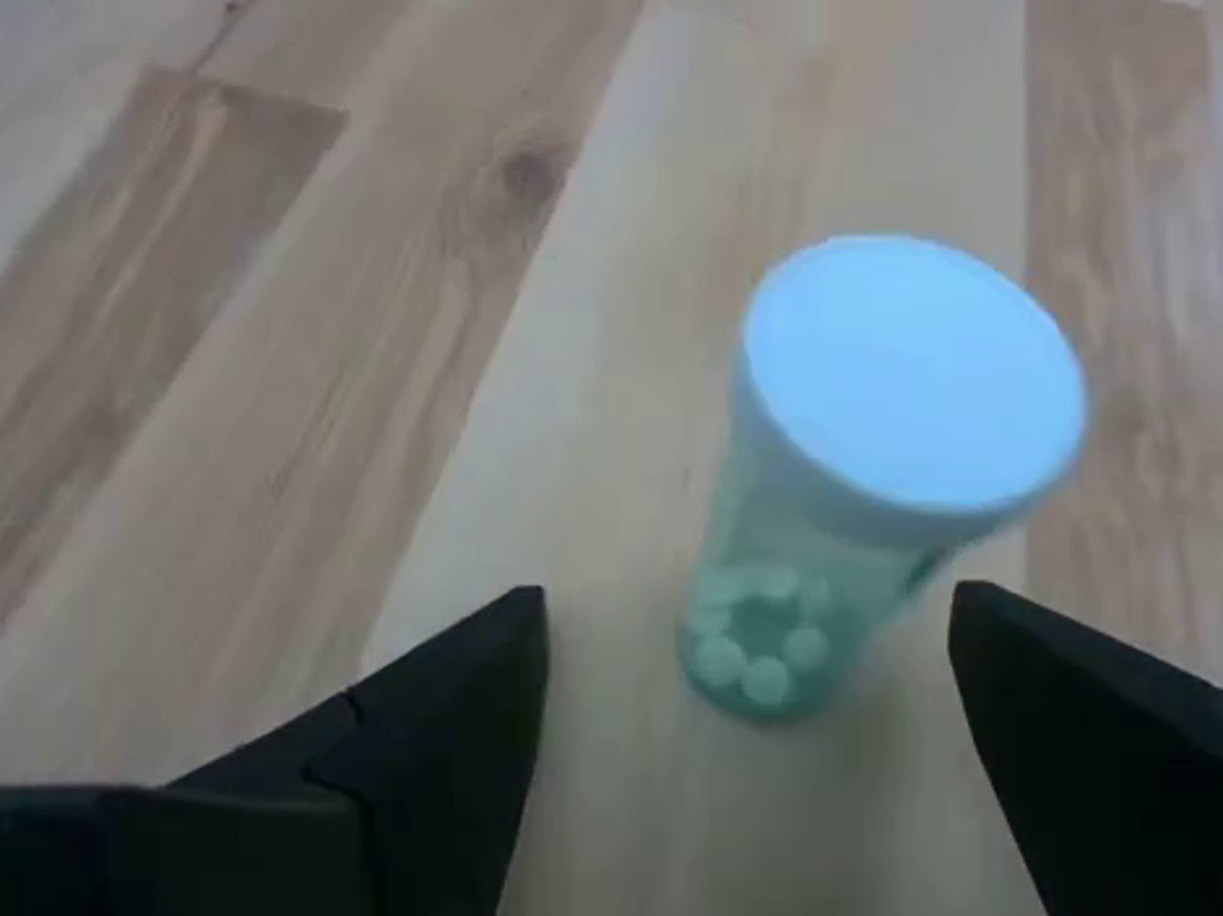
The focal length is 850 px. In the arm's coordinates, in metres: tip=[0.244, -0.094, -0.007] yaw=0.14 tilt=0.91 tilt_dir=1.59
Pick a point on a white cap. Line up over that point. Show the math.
White cap: pixel (912, 402)
Going straight down, the gripper lands at: (747, 623)
Offset right in the picture ≈ -0.001 m
Offset up in the picture ≈ -0.005 m (measured in the arm's xy plane; from this camera angle, the point appears above the landing spot)
Picture right, in the arm's axes = (cos(yaw), sin(yaw)) = (cos(0.14), sin(0.14)) = (0.990, 0.140)
Picture up, in the arm's axes = (-sin(yaw), cos(yaw)) = (-0.140, 0.990)
Move = offset right × picture right + offset up × picture up = -0.001 × (0.990, 0.140) + (-0.005) × (-0.140, 0.990) = (0.000, -0.005) m
Goal = tip + move = (0.244, -0.094) + (0.000, -0.005) = (0.244, -0.099) m
Distance to move = √(0.000² + (-0.005)²) = 0.005 m
Lined up already (within 0.02 m)? 0.005 < 0.02, so yes
